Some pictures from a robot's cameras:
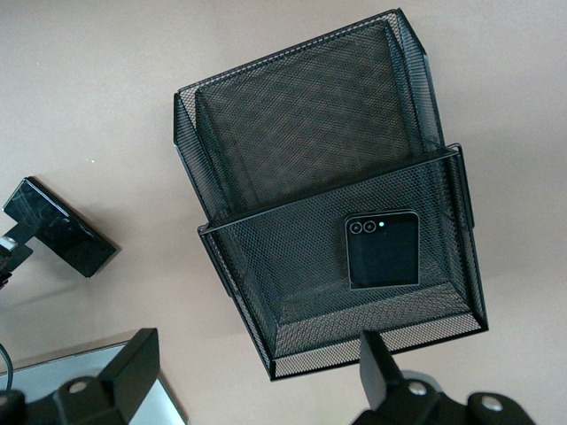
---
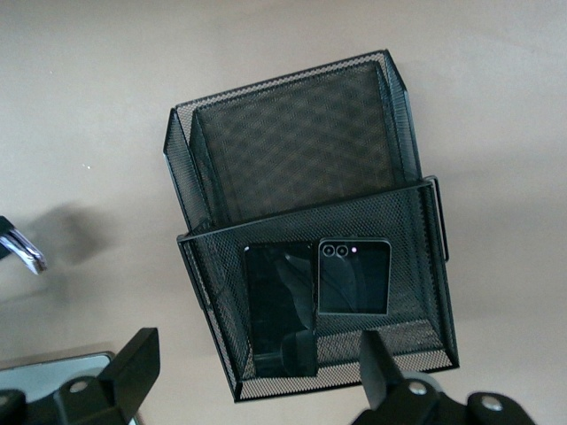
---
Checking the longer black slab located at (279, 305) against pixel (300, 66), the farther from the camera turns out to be pixel (300, 66).
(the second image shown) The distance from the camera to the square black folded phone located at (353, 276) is 34.5 cm.
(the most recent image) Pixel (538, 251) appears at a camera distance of 46.5 cm.
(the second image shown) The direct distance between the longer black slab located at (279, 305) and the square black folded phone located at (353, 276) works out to 8.4 cm.
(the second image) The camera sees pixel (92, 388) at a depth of 10.6 cm.
